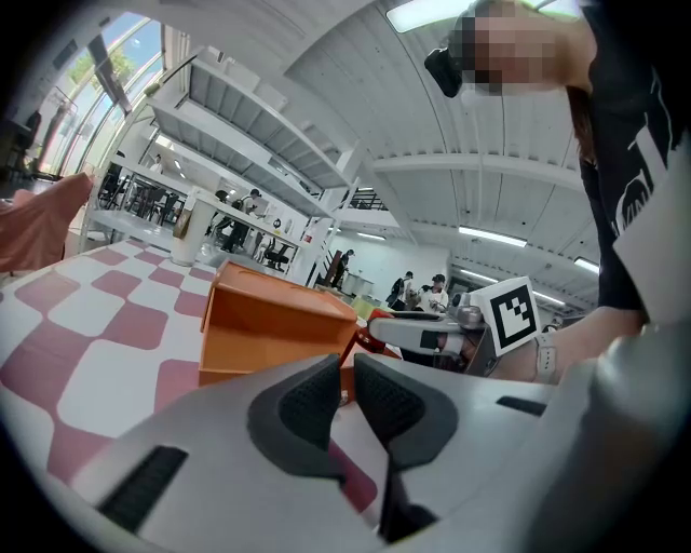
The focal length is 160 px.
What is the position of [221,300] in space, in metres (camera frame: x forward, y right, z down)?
(0.172, -0.152, 0.031)

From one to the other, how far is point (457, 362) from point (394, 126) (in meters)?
2.515

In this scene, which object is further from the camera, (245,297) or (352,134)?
(352,134)

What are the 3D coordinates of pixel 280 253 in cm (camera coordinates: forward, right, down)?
(327.3, -137.4, -47.8)

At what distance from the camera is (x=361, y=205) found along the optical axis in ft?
16.962

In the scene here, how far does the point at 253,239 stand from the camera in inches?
173.65

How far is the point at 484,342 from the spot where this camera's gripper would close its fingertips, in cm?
12.7

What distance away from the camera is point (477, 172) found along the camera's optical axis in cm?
162.3

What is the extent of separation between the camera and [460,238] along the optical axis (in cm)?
335.7

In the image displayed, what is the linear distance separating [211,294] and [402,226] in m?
4.212

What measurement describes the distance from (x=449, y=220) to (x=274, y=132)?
351.5 centimetres

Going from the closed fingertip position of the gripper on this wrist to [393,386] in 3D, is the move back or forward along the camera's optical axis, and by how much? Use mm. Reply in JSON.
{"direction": "back", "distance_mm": 39}

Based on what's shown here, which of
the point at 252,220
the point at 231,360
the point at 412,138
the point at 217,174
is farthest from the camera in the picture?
the point at 217,174

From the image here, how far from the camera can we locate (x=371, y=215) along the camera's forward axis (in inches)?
177.88

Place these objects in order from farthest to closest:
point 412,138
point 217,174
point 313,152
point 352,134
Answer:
point 217,174 > point 352,134 > point 412,138 > point 313,152

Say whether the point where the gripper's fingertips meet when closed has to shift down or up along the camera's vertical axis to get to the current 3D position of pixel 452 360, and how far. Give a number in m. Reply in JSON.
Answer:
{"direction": "down", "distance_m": 0.044}

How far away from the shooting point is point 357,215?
15.577 feet

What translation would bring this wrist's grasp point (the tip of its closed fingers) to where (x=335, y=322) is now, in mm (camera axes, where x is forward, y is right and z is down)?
(174, -27, 29)

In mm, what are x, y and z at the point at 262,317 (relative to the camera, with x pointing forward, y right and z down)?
(209, -115, 57)

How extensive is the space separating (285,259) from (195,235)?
316.6 cm

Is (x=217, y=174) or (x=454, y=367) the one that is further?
(x=217, y=174)

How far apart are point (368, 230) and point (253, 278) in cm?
526.2

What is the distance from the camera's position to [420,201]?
2978mm

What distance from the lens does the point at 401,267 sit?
4.837 m

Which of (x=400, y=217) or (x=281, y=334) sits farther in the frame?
(x=400, y=217)

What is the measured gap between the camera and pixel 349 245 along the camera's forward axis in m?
5.831

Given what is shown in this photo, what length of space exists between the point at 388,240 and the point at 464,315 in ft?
17.446
